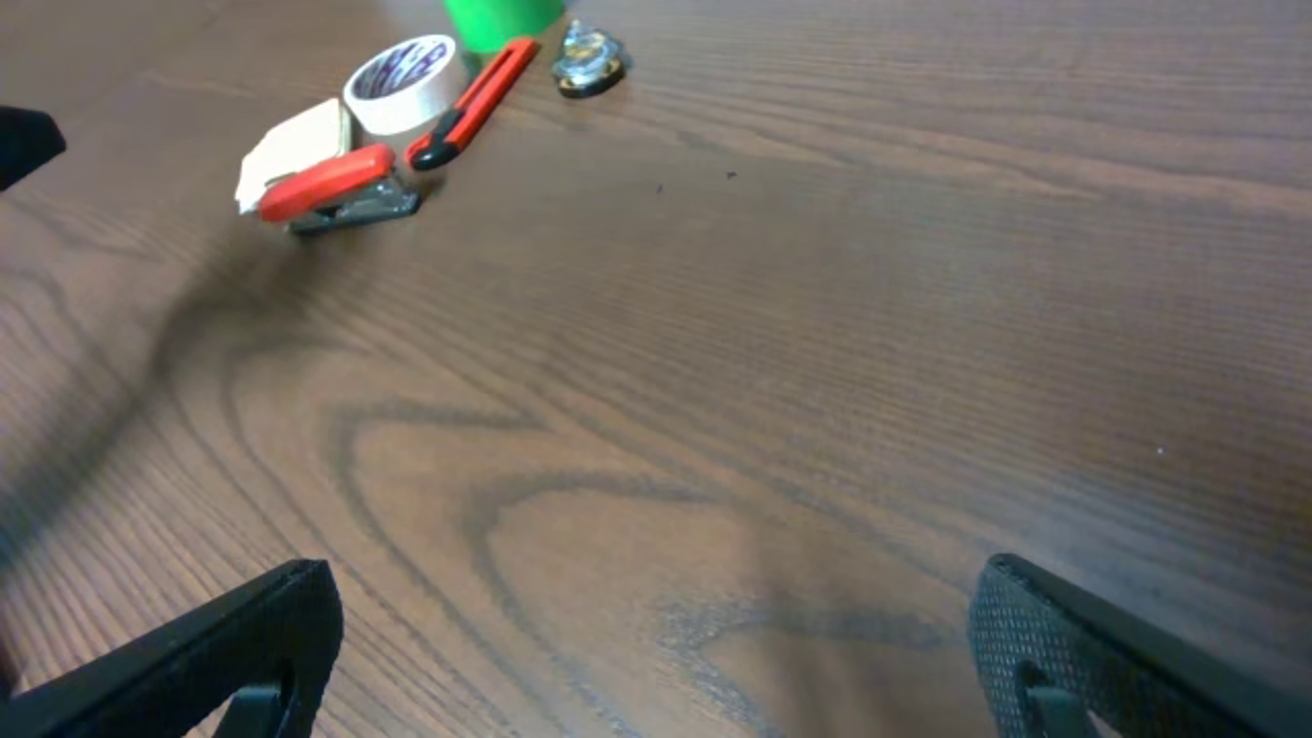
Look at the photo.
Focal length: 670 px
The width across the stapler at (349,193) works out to 0.04 m.
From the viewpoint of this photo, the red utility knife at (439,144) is 0.43 m away.
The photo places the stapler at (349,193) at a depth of 0.40 m.
